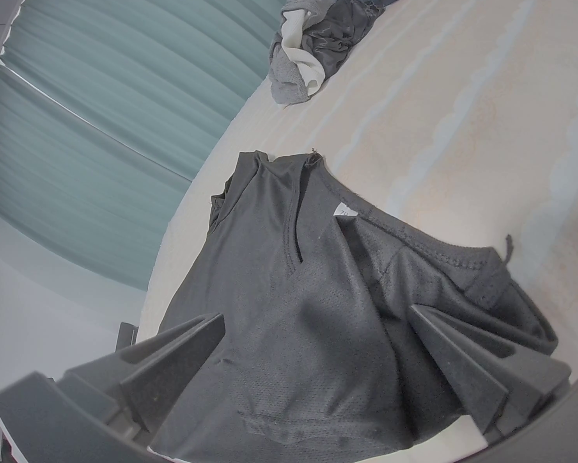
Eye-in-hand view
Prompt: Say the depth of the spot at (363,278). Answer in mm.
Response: about 104mm

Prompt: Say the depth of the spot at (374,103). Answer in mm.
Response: about 160mm

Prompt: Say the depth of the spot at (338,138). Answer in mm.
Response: about 185mm

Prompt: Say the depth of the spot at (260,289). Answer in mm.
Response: about 185mm

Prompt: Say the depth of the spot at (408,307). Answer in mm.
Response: about 87mm

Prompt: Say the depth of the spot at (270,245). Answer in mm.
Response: about 197mm

